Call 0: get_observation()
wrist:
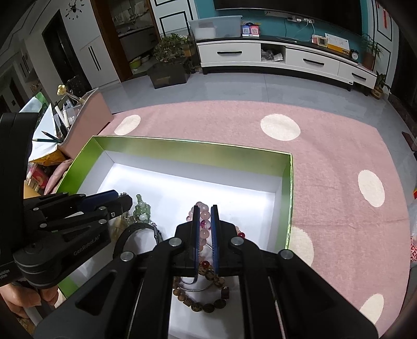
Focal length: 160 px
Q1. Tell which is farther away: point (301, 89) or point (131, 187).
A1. point (301, 89)

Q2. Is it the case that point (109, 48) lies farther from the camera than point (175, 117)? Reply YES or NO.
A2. YES

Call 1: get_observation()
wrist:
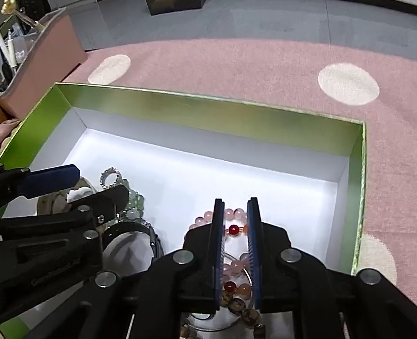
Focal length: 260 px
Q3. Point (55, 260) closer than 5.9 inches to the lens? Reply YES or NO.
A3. YES

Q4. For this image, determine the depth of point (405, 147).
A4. 7.4 inches

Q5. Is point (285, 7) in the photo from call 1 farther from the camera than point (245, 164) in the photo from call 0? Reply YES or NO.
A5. YES

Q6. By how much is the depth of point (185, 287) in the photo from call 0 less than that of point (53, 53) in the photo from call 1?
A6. 7.6 inches

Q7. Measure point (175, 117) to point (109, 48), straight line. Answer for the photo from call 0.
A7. 97.3 inches

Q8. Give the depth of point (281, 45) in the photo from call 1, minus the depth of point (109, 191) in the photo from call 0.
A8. 4.9 inches

